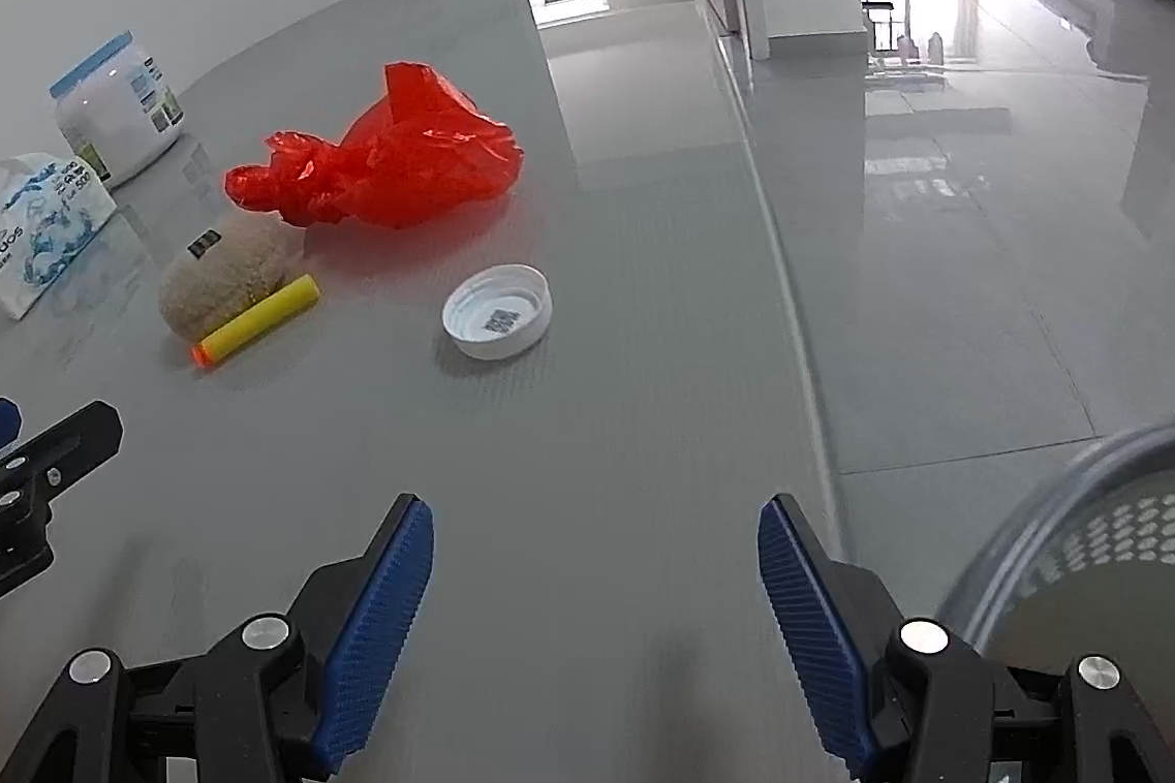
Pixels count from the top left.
Is `depth(the white bottle cap at pixel (x=499, y=312)) - depth(the white jar)` positive or negative? negative
If the two objects were slid sideways until they lined up along the camera's line of sight, which would block the other from view, the white jar or the white bottle cap at pixel (x=499, y=312)? the white bottle cap
If the photo were rotated a quarter turn clockwise, would the white jar end up nearer the top or bottom? top
Scanning upward from the bottom edge of the image, which of the white jar or the yellow foam dart do you hit first? the yellow foam dart
If the robot turns its camera a little to the left, does the yellow foam dart move toward the middle of the view? yes
